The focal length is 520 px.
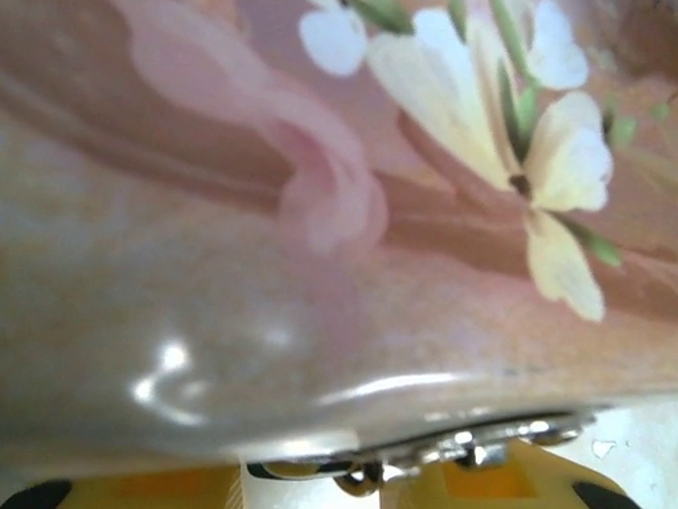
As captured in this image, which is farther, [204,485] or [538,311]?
[204,485]

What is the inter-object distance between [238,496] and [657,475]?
6.83 inches

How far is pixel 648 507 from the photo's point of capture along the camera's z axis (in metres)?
0.176

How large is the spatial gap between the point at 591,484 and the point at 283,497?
68 millimetres

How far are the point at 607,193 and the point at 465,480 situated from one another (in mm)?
44

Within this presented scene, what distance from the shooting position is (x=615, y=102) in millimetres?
57

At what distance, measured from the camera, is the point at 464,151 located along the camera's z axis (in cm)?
4.1

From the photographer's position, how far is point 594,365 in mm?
42

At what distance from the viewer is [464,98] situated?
1.69 inches

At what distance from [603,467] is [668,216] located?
143mm

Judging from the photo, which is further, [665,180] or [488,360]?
[665,180]

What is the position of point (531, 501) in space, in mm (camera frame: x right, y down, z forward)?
(22, 29, 62)

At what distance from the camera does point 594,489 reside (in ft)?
0.212

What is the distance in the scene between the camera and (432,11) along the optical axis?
4.3cm

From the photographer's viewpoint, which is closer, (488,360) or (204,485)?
(488,360)

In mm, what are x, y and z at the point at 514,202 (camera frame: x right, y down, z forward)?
(14, -4, 43)

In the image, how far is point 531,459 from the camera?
0.235 ft

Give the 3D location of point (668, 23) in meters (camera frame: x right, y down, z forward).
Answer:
(0.043, -0.030, 0.069)

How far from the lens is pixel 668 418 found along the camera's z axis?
0.194 metres

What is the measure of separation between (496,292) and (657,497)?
18.7 centimetres
